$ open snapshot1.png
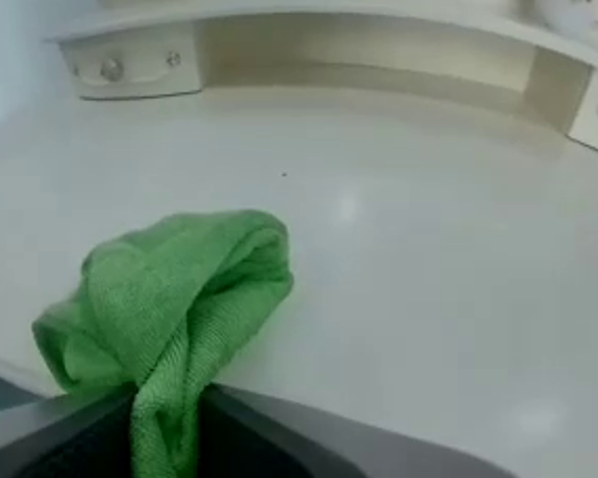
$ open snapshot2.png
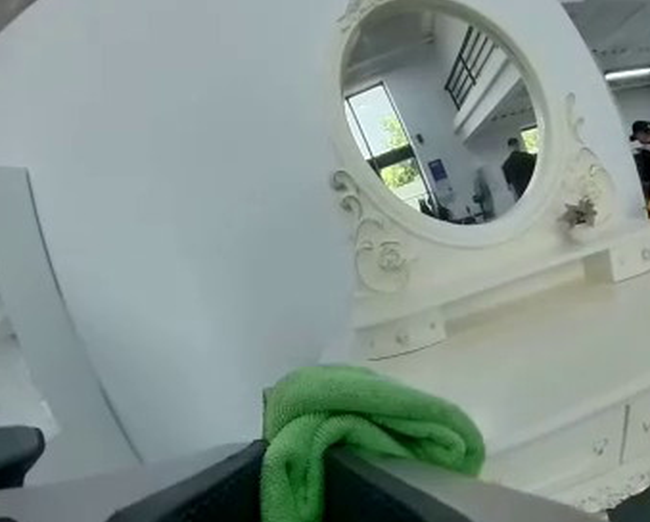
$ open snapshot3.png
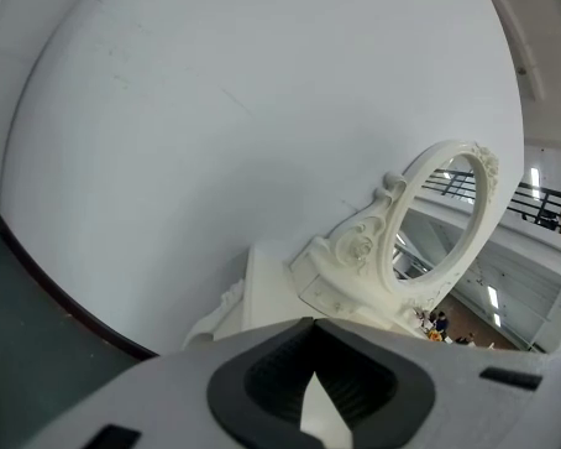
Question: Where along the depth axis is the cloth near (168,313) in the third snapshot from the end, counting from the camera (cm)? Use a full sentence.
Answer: The cloth near (168,313) in the third snapshot from the end is at a depth of 10 centimetres.

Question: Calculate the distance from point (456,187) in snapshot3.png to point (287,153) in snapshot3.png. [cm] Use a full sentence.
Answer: Measured point to point, point (456,187) in snapshot3.png and point (287,153) in snapshot3.png are 385 centimetres apart.

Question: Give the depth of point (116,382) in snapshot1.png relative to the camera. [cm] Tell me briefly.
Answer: Point (116,382) in snapshot1.png sits 9 centimetres from the camera.

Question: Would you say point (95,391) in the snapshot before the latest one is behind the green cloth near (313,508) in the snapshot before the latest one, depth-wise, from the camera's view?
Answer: yes

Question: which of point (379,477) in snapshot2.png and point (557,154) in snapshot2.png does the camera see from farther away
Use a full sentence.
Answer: Depth comparison of point (379,477) in snapshot2.png and point (557,154) in snapshot2.png: the farther is point (557,154) in snapshot2.png.

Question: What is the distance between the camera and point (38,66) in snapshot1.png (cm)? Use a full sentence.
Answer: Point (38,66) in snapshot1.png appears at a camera distance of 39 centimetres.

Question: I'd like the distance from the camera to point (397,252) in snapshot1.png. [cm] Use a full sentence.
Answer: The distance between the lens and point (397,252) in snapshot1.png is 18 centimetres.

